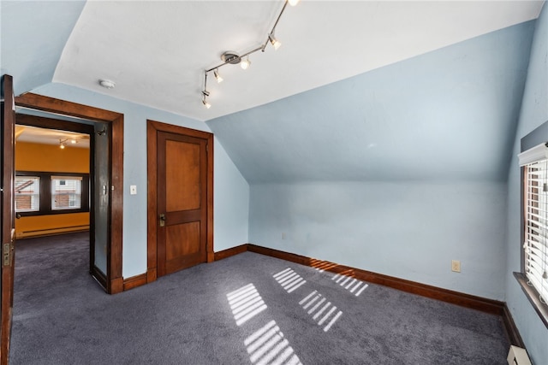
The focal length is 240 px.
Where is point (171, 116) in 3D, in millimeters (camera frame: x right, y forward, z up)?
(-1385, 3303, 892)

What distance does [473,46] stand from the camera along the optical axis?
1641mm

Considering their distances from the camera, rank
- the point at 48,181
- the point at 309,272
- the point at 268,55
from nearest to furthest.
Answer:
the point at 268,55 < the point at 309,272 < the point at 48,181

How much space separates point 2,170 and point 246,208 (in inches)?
132

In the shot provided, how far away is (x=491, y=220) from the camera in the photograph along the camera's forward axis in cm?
242

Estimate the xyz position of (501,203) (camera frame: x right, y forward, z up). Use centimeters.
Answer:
(221, 237, -21)

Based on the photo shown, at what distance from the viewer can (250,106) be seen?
9.71 feet

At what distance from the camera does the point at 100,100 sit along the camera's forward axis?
2646 millimetres

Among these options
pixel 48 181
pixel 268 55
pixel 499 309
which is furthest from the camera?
pixel 48 181

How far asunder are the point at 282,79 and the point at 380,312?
7.96 ft

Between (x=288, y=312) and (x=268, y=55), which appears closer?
(x=268, y=55)

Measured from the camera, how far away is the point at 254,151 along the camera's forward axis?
369 cm

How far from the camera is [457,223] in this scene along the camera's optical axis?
8.49 ft

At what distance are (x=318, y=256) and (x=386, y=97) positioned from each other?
7.91 ft

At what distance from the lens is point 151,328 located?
211 centimetres

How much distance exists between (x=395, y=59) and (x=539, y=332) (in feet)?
6.45

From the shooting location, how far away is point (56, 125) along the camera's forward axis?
307 cm

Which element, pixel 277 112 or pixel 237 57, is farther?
pixel 277 112

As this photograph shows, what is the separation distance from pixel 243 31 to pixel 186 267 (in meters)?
3.12

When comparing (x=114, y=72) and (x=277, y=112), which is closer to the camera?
(x=114, y=72)

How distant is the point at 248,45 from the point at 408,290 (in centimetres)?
302

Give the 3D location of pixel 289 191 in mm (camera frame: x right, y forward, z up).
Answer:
(259, 3990, -140)

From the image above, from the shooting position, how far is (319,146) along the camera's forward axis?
303 centimetres
